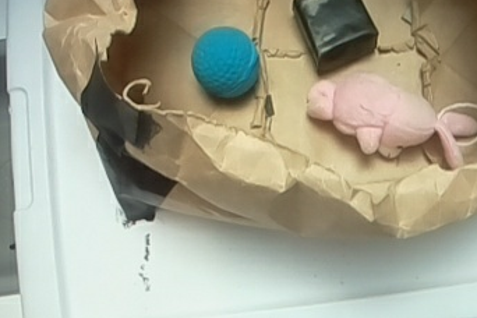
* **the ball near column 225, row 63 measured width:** 4 centimeters
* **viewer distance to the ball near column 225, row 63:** 28 centimeters
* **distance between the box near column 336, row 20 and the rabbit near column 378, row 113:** 7 centimeters
